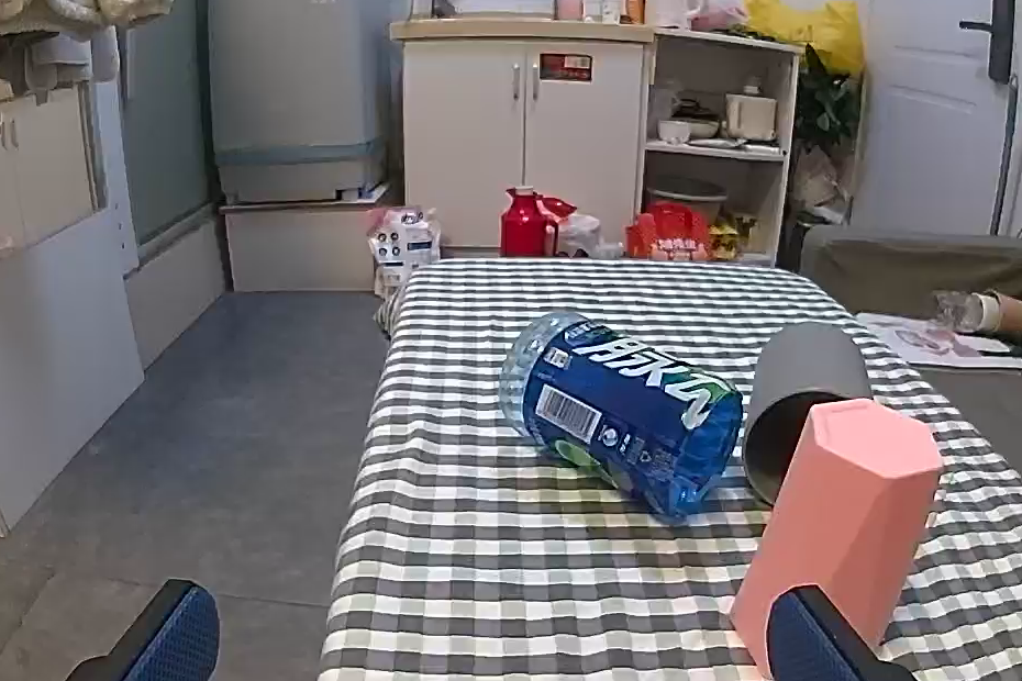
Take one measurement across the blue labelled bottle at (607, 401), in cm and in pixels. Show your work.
Physical size ≈ 12.2 cm
Opposite edges: (511, 346), (725, 470)
Apparent size = √((725 - 511)² + (470 - 346)²) = 247 px
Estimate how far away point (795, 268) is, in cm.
213.9
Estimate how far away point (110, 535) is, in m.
1.015
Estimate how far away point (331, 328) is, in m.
1.774
